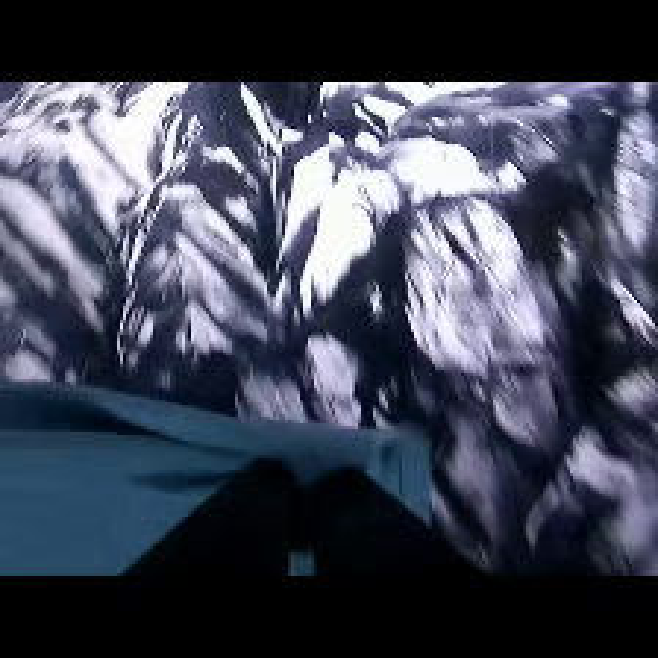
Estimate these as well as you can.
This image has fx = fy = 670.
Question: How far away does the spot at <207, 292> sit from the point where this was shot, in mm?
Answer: 365 mm

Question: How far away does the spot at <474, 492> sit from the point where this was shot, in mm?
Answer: 353 mm

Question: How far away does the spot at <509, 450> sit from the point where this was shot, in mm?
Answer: 344 mm

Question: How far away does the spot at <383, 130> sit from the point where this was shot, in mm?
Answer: 328 mm

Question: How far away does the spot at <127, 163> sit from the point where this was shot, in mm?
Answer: 360 mm

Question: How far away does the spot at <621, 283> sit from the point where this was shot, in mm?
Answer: 317 mm

